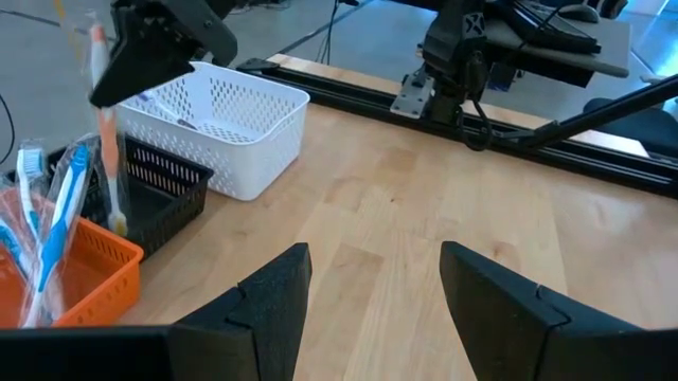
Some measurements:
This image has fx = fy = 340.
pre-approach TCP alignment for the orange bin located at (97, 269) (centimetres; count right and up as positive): [-22, -11]
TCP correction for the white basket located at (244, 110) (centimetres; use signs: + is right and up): [-15, 0]
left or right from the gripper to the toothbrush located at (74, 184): left
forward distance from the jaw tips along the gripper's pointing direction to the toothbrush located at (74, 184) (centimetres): 16
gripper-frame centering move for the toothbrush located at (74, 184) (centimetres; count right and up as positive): [-22, -3]
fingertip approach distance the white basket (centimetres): 40
